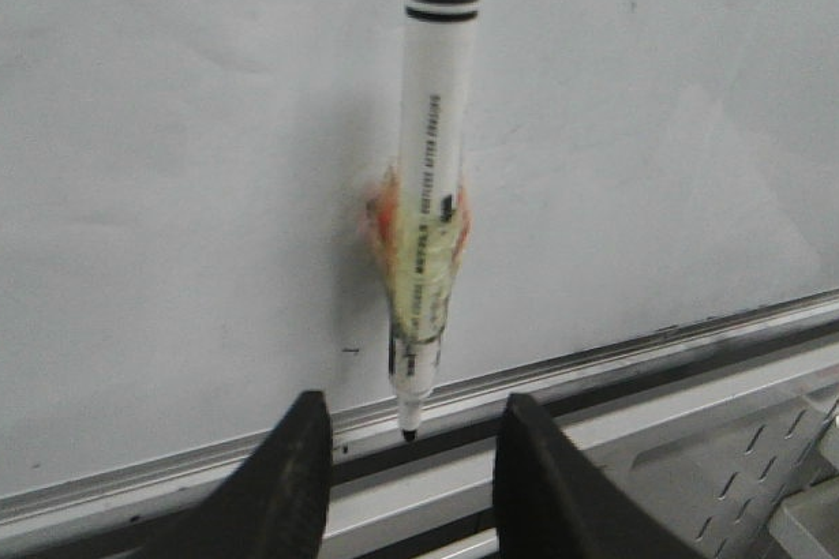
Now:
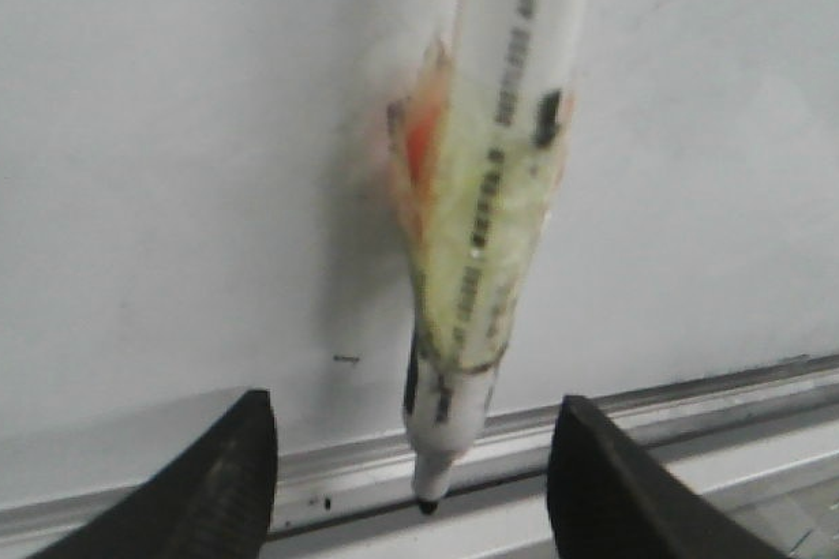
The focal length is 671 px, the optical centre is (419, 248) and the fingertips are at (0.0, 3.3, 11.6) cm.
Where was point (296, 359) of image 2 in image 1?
[321, 352]
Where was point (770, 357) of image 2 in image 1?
[647, 330]
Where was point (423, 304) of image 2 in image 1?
[394, 307]
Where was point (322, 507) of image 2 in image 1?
[342, 452]
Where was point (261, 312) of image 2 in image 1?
[300, 325]
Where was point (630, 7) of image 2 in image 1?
[497, 133]
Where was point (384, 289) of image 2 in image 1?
[371, 303]
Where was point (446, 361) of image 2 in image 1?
[410, 338]
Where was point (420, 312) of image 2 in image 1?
[393, 312]
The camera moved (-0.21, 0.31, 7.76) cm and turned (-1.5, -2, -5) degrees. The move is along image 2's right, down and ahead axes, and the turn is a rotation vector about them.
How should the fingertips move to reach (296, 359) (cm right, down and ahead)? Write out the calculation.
Same point in image 1: (321, 352)
Lens distortion: small
Without the rotation = (321, 352) rotated by (1.5, 2, 5) degrees = (337, 326)
Parallax in x = 337 - 296 = 41 px
Pixels from centre = 337 - 419 = -82 px
Depth = (focal length * move right - pixels from centre * move ahead) / parallax = (671 * (-0.21) - (-82) * 7.76) / 41 = (-140.91 - (-636.32)) / 41 = 495.41 / 41 = 12.1 cm
Right of the camera = (x - centre x) * depth / focal length = (296 - 419) * 12.1 / 671 = -2.2 cm
Down from the camera = (y - centre y) * depth / focal length = (359 - 248) * 12.1 / 671 = 2.0 cm
Offset = (right, down, depth) - fingertips = (-2.2, 2.0, 12.1) - (0.0, 3.3, 11.6) = (-2.2, -1.3, 0.5) cm
Between the fingers? maybe
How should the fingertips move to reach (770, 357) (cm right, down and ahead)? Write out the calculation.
Same point in image 1: (647, 330)
Lens distortion: small
Without the rotation = (647, 330) rotated by (1.5, 2, 5) degrees = (665, 334)
Parallax in x = 665 - 770 = -105 px
Pixels from centre = 665 - 419 = 246 px
Depth = (focal length * move right - pixels from centre * move ahead) / parallax = (671 * (-0.21) - 246 * 7.76) / (-105) = (-140.91 - 1908.96) / (-105) = -2049.87 / (-105) = 19.5 cm
Right of the camera = (x - centre x) * depth / focal length = (770 - 419) * 19.5 / 671 = 10.2 cm
Down from the camera = (y - centre y) * depth / focal length = (357 - 248) * 19.5 / 671 = 3.2 cm
Offset = (right, down, depth) - fingertips = (10.2, 3.2, 19.5) - (0.0, 3.3, 11.6) = (10.2, -0.1, 7.9) cm
Between the fingers? no
